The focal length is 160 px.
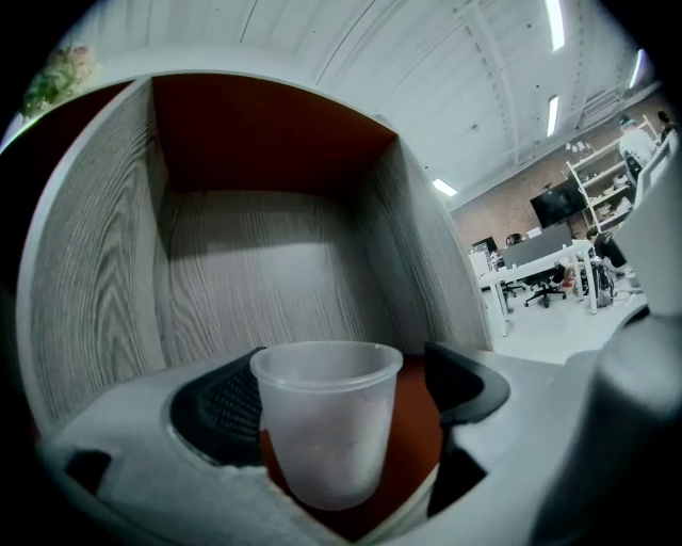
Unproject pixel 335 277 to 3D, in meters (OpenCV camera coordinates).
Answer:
(-0.012, 0.008, 0.205)

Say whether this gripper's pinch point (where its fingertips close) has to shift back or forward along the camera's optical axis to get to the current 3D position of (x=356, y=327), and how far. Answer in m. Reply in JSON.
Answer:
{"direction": "forward", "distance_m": 0.086}

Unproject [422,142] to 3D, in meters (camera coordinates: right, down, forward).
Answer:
(1.206, -2.007, 1.954)

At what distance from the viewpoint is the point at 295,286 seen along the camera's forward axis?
17.5 cm

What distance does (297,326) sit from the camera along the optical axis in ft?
0.528

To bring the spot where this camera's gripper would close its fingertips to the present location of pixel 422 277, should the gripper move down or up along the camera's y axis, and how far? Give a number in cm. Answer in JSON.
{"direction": "up", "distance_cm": 4.6}

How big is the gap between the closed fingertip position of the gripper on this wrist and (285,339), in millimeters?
80

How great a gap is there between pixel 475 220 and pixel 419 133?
3.061 m

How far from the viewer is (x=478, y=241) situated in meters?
3.532

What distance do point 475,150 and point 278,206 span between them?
13.110ft

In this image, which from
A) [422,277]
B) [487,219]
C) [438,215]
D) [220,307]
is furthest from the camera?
[487,219]

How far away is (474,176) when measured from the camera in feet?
9.990

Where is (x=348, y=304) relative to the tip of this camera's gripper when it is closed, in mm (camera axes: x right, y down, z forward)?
(-2, -11, 93)

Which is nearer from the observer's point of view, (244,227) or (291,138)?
(291,138)

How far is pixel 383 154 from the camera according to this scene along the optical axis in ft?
0.599

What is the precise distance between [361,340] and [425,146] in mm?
3088

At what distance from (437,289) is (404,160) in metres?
0.156

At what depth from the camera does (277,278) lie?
0.167m

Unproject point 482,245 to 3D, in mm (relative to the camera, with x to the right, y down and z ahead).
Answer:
(1805, -339, 1723)

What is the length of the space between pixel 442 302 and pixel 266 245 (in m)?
0.207

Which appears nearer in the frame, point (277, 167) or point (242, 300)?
point (242, 300)

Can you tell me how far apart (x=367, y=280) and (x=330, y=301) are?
2.64 inches

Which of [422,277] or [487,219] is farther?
[487,219]

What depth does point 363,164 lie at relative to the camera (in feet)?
0.651

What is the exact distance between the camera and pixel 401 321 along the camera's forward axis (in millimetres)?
211

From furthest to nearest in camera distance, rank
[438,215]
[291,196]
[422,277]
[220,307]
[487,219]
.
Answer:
[487,219]
[291,196]
[422,277]
[438,215]
[220,307]

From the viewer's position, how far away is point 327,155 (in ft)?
0.553
